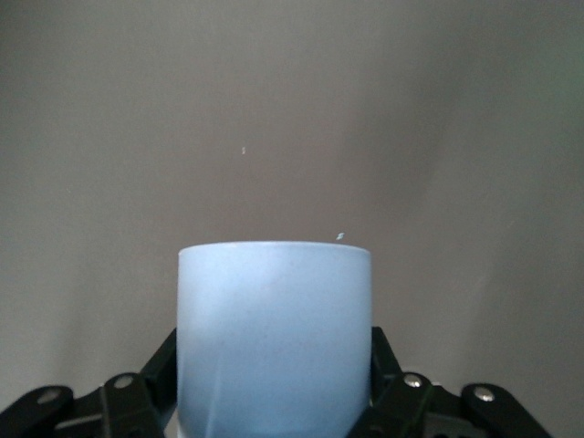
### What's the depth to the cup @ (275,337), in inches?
4.1

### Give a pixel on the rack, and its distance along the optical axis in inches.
not in this picture

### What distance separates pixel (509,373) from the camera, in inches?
18.6

